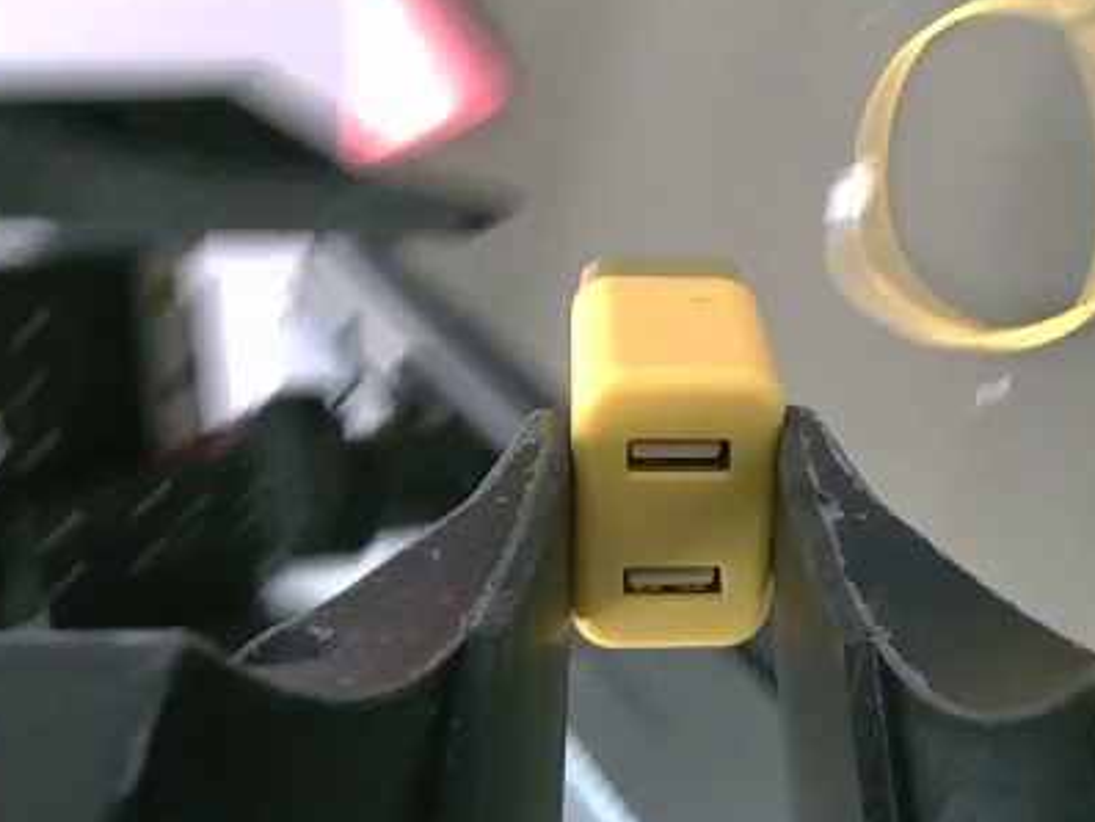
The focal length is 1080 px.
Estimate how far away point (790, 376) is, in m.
0.430
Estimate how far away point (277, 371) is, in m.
0.876
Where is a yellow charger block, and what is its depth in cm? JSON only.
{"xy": [677, 398], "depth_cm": 12.8}
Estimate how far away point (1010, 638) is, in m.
0.075
